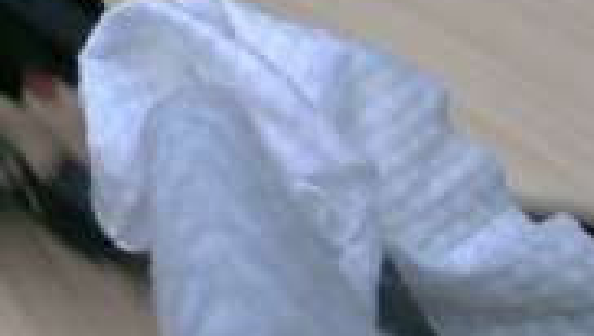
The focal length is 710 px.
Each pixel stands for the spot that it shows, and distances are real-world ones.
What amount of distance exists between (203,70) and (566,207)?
0.162 meters

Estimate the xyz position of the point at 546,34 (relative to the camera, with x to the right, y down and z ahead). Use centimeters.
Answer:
(8.9, -4.7, 27.3)

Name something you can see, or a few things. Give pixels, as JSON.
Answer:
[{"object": "white wipe", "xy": [298, 223]}]

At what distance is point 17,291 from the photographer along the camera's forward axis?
20.3 cm

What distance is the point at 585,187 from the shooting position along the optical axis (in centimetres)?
22.2

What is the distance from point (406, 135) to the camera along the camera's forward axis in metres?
0.092

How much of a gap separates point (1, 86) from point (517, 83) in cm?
16.9

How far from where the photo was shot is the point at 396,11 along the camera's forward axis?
28.8 centimetres

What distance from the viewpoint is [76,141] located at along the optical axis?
0.810ft

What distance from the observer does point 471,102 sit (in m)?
0.250

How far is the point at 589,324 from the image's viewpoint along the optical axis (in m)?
0.097

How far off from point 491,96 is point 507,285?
16.8 centimetres

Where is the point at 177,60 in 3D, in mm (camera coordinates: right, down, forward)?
(-15, -13, 88)

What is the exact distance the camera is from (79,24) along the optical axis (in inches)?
6.59
